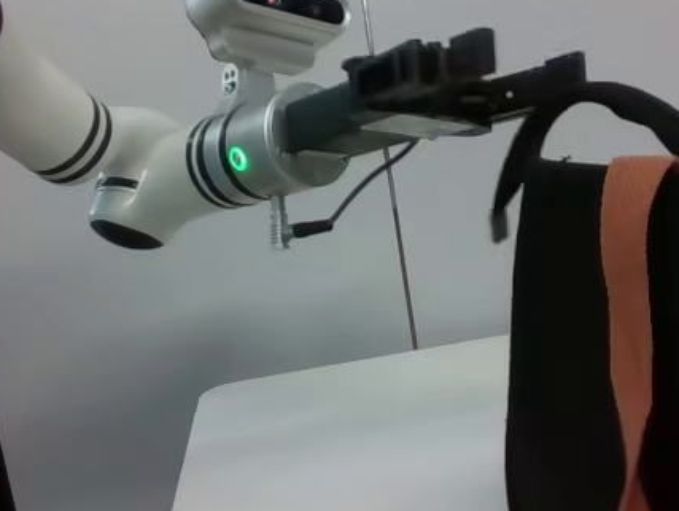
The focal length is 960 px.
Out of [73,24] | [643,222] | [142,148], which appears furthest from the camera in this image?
[73,24]

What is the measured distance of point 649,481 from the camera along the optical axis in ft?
1.252

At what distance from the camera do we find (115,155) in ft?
1.882

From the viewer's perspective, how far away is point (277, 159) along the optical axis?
51.2 cm

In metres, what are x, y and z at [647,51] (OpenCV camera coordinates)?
(0.267, -0.177, 0.833)

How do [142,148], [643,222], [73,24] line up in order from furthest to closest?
[73,24] → [142,148] → [643,222]

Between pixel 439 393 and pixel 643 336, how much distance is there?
375 mm

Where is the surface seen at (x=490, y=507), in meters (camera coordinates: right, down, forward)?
(0.087, 0.145, 0.561)

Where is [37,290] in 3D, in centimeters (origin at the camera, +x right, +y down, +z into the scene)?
(-26.4, 3.0, 84.8)

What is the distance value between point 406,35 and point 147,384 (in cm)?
38.4

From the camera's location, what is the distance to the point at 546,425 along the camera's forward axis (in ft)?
1.408

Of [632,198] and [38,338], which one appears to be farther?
[38,338]

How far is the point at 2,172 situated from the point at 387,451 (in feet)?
1.362

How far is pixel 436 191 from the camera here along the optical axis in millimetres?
848

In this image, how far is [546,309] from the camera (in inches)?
16.57

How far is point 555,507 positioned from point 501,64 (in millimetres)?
489

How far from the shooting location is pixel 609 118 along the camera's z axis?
84.2cm

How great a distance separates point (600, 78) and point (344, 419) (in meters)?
0.372

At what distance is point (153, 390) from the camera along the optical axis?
87.1 cm

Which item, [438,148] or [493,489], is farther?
[438,148]

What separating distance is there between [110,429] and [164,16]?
0.367m

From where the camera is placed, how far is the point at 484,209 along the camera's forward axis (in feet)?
2.798

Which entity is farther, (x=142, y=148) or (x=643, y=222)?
(x=142, y=148)
